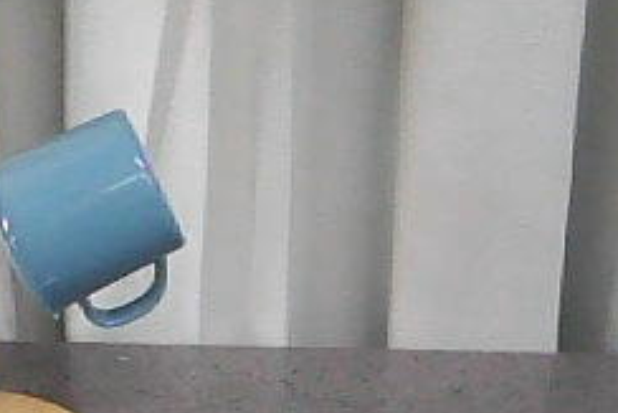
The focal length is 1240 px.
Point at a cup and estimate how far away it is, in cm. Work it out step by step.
Position in the image: (77, 203)
Edge pixels: (13, 262), (160, 193)
Size in the image = √((160 − 13)² + (262 − 193)²) = 162 px
Actual size ≈ 6.5 cm
Depth = focal length × actual size ÷ size in the image = 1240 × 6.5 ÷ 162 = 49.8 cm
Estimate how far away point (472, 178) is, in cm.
67.0
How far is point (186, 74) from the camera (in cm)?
64.3
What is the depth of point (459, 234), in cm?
68.3
